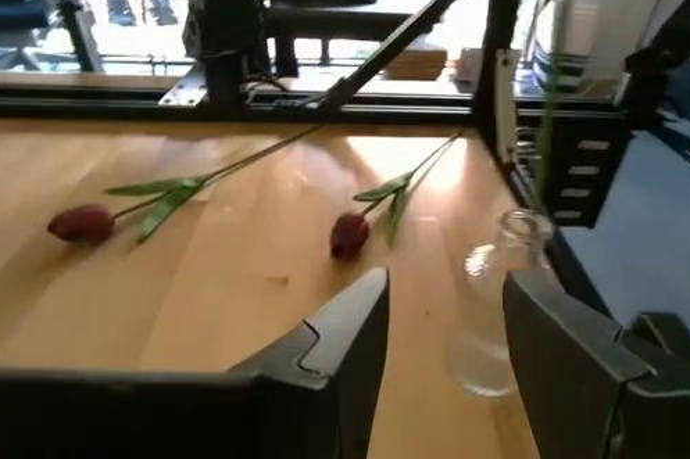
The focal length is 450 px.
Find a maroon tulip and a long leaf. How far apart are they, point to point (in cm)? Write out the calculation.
Maroon tulip: at (349, 236), depth ≈ 40.1 cm
Long leaf: at (179, 196), depth ≈ 46.2 cm
Gap across the image ≈ 18.6 cm
Depth gap = 46.2 - 40.1 = 6.1 cm
Straight-line distance = sqrt(gap across the image^2 + depth gap^2) = sqrt(18.6^2 + 6.1^2) = 19.6 cm
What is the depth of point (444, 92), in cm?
70.5
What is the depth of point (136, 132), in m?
0.570
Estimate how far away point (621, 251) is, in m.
1.912
